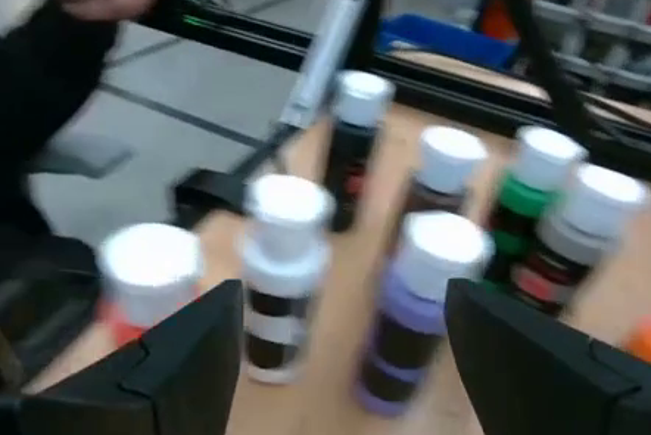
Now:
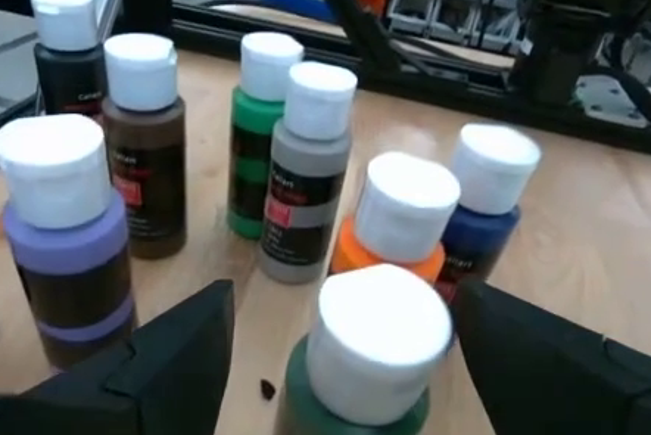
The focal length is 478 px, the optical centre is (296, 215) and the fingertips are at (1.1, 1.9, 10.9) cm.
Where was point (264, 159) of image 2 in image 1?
[522, 237]
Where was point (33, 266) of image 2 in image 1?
[405, 323]
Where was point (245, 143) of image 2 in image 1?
[505, 220]
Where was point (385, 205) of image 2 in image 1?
out of view
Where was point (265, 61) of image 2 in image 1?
[545, 158]
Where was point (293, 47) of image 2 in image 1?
[571, 149]
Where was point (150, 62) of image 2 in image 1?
[466, 158]
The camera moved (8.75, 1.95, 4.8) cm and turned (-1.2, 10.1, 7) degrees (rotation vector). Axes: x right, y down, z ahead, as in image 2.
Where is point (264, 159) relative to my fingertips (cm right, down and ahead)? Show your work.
Match in image 1: (522, 237)
Lens distortion: small
With the camera's turn undone = (522, 237) rotated by (1.2, -10.1, -7) degrees = (426, 205)
Parallax in x = 426 − 264 = 162 px
Pixels from centre = 426 − 296 = 130 px
Depth = (focal length × move right − pixels from centre × move ahead) ÷ parallax = (478 × 8.75 − 130 × 4.8) ÷ 162 = (4182.5 − 624) ÷ 162 = 3558.5 ÷ 162 = 22.0 cm
Right of the camera = (x − centre x) × depth ÷ focal length = (264 − 296) × 22.0 ÷ 478 = -1.5 cm
Down from the camera = (y − centre y) × depth ÷ focal length = (159 − 215) × 22.0 ÷ 478 = -2.6 cm
Offset = (right, down, depth) − fingertips = (-1.5, -2.6, 22.0) − (1.1, 1.9, 10.9) = (-2.6, -4.5, 11.1) cm
Between the fingers? no
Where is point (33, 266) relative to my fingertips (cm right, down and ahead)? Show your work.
Match in image 1: (405, 323)
Lens distortion: small
With the camera's turn undone = (405, 323) rotated by (1.2, -10.1, -7) degrees = (330, 301)
Parallax in x = 330 − 33 = 297 px
Pixels from centre = 330 − 296 = 34 px
Depth = (focal length × move right − pixels from centre × move ahead) ÷ parallax = (478 × 8.75 − 34 × 4.8) ÷ 297 = (4182.5 − 163.2) ÷ 297 = 4019.3 ÷ 297 = 13.5 cm
Right of the camera = (x − centre x) × depth ÷ focal length = (33 − 296) × 13.5 ÷ 478 = -7.4 cm
Down from the camera = (y − centre y) × depth ÷ focal length = (266 − 215) × 13.5 ÷ 478 = 1.4 cm
Offset = (right, down, depth) − fingertips = (-7.4, 1.4, 13.5) − (1.1, 1.9, 10.9) = (-8.5, -0.5, 2.6) cm
Between the fingers? no
